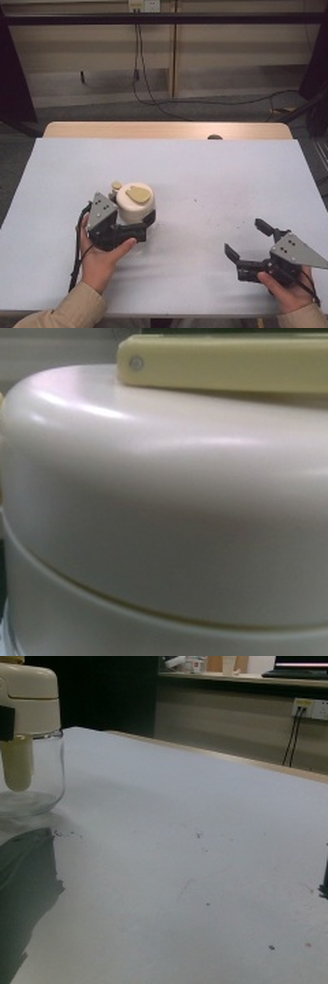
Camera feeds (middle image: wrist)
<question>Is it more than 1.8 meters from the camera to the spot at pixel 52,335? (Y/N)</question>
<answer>N</answer>
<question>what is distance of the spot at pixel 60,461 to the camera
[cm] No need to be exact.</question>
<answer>~5 centimeters</answer>
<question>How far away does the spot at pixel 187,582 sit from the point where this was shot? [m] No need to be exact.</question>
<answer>~0.05 meters</answer>
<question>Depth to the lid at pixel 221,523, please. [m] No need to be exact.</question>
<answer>~0.04 meters</answer>
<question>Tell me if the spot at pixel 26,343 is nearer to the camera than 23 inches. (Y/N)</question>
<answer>N</answer>
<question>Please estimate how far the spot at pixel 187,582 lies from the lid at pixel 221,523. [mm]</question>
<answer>~10 millimeters</answer>
